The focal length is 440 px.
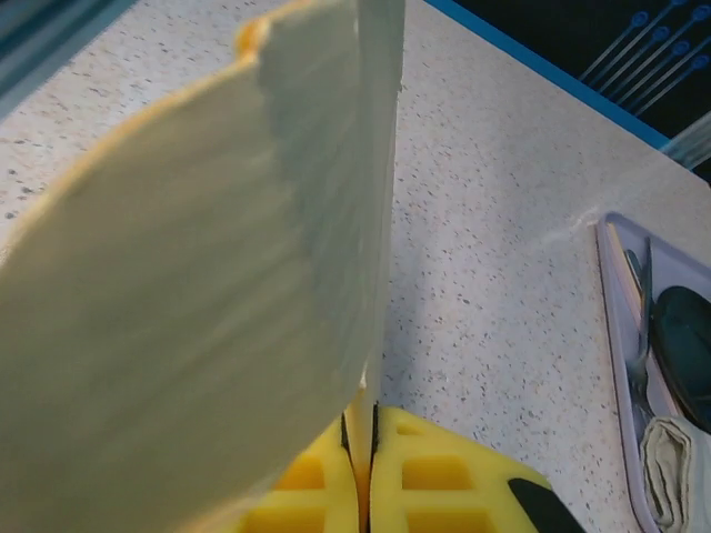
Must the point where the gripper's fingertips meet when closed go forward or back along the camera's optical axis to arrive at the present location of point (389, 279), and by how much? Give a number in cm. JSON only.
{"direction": "forward", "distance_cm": 19.8}

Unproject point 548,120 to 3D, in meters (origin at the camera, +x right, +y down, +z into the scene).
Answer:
(0.223, -0.176, 0.504)

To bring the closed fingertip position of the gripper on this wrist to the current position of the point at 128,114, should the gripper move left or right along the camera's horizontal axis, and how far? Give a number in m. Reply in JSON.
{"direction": "left", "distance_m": 0.141}

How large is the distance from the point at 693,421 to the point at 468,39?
45.3 cm

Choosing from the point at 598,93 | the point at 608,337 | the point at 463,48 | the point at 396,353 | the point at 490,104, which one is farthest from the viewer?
the point at 598,93

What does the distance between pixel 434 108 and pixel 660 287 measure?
28.0cm

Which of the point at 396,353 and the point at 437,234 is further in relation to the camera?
the point at 437,234

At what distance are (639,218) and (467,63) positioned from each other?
260 mm

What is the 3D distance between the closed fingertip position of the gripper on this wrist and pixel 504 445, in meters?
0.208

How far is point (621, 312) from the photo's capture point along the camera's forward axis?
379 mm

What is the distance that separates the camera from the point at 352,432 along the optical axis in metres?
0.074

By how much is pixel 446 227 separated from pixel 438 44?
0.257 m

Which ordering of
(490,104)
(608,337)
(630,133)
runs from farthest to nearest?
(630,133)
(490,104)
(608,337)

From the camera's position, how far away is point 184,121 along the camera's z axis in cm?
4.3

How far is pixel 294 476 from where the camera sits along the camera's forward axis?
68 millimetres

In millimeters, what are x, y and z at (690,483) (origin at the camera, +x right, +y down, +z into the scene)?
(206, 131, 266)

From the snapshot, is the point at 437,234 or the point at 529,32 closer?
the point at 437,234

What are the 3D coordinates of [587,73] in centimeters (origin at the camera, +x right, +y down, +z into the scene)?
(33.3, -28.6, 62.4)

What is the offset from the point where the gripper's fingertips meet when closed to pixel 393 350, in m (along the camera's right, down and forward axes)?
(0.021, 0.014, 0.172)

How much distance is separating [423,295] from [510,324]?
74 mm

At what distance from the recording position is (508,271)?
34.5cm

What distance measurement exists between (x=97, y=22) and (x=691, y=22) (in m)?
0.672

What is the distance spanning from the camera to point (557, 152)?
47.6 centimetres

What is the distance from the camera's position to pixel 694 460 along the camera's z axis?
270 millimetres

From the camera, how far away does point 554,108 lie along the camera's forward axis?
528 millimetres

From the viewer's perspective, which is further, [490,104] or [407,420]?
[490,104]

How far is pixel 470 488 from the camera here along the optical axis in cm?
6.8
